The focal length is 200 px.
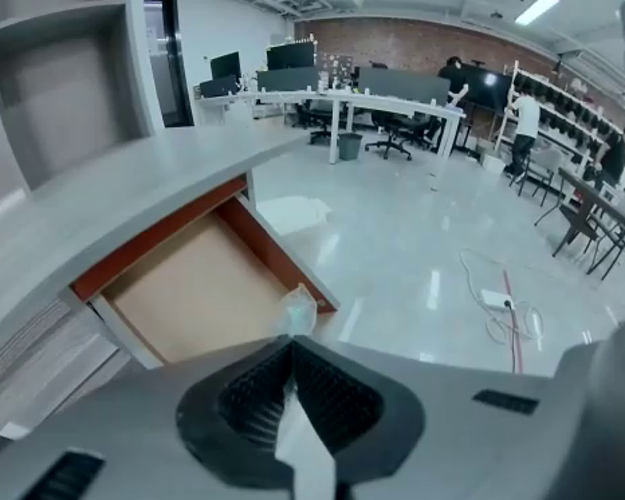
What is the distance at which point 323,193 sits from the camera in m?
1.69

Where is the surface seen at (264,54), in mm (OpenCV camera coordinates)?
(-945, -4317, 3197)

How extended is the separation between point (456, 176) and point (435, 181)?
0.78 m

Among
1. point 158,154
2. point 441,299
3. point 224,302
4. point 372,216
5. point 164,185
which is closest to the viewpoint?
point 164,185

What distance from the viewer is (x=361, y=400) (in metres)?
0.07

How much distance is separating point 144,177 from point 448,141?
223.9 centimetres

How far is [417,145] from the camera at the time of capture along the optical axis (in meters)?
3.35

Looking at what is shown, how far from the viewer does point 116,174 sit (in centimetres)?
12.8

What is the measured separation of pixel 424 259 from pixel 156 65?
158.63 inches

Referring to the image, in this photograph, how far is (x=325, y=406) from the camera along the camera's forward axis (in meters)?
0.08

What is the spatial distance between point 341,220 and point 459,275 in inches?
31.80

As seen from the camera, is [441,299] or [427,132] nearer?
[441,299]

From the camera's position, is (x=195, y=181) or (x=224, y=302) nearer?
(x=195, y=181)

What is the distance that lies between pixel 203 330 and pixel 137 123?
42.4cm

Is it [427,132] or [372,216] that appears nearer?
[372,216]

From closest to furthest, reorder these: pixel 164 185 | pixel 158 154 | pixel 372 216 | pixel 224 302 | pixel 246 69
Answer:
pixel 164 185 → pixel 158 154 → pixel 224 302 → pixel 372 216 → pixel 246 69

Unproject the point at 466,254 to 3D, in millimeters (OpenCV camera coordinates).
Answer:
(991, 40, 1157)

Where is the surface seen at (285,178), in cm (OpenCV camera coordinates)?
(-26.9, -71.4, 192.4)

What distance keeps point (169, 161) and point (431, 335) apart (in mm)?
988

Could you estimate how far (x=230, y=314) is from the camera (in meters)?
0.22

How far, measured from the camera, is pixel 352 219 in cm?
140.7

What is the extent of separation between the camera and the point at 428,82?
4.254 ft

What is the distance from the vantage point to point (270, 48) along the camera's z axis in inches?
65.31
